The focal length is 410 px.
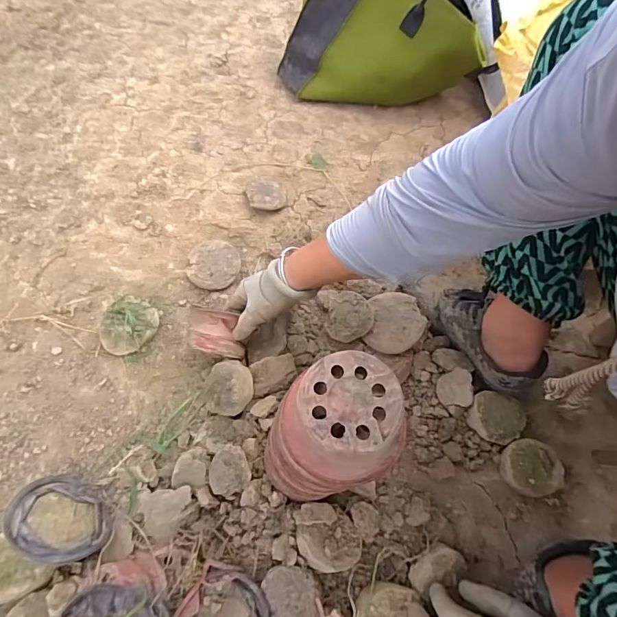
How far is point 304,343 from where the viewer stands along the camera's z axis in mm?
591

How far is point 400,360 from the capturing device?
22.40 inches

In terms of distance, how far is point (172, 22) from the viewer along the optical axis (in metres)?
1.059

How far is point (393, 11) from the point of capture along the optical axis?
784 millimetres

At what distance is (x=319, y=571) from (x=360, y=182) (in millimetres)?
644

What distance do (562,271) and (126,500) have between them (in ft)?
1.877

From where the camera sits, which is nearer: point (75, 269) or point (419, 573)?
point (419, 573)

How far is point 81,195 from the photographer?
0.737 meters

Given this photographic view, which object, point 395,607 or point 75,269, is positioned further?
point 75,269

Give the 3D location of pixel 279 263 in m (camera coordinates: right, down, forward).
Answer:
(-0.034, -0.053, 0.483)

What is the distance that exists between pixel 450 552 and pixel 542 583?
0.091 m

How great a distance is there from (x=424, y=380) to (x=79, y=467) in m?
0.463

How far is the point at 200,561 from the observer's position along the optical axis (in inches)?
16.69

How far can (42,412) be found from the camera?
0.540 metres

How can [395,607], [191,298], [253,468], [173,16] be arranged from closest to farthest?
1. [395,607]
2. [253,468]
3. [191,298]
4. [173,16]

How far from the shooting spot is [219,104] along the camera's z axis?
2.927 feet

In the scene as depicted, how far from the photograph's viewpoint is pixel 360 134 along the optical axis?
0.868 meters

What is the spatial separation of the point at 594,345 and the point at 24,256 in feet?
3.025

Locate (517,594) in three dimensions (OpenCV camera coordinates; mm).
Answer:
(212, 290, 419)

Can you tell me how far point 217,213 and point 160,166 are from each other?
0.159m

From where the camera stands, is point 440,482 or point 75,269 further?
point 75,269

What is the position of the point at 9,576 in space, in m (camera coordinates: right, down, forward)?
(-0.303, 0.272, 0.418)

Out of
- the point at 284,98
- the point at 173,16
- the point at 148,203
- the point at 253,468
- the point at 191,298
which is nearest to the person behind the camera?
the point at 253,468
